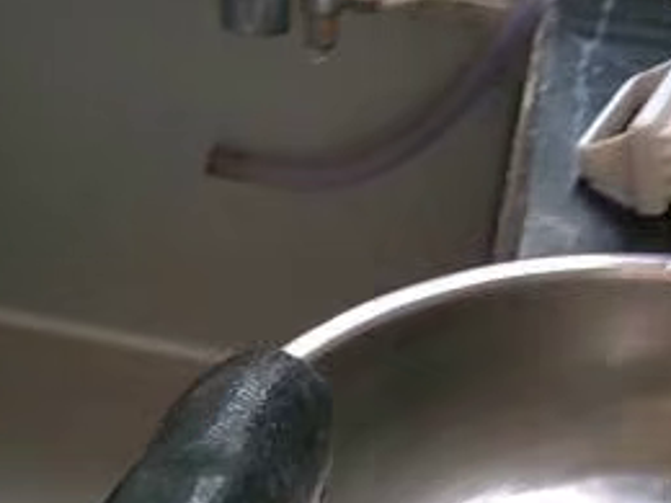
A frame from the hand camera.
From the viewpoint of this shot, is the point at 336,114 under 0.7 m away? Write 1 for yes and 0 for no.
1

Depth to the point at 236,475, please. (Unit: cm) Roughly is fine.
7 cm

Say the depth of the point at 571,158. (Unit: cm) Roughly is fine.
31 cm

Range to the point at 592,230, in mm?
272 mm

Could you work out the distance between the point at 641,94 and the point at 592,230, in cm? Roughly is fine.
8 cm

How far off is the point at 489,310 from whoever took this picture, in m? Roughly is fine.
0.18 m

